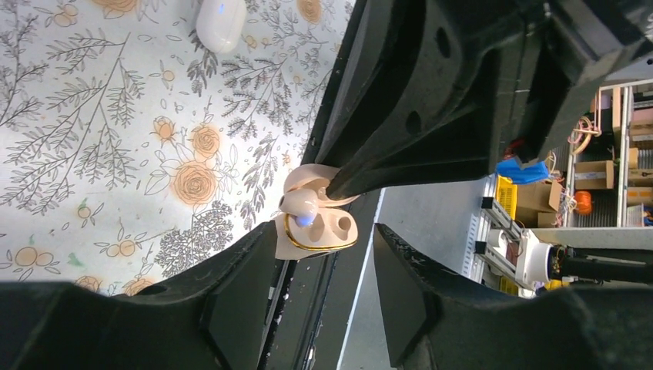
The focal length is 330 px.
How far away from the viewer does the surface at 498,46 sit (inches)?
2.7 in.

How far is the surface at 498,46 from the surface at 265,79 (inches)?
12.7 in.

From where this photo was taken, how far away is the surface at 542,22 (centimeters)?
6.7 cm.

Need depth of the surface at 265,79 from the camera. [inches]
14.3 in.

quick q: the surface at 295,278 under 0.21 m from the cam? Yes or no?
No.

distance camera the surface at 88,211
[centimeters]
25.0 cm.

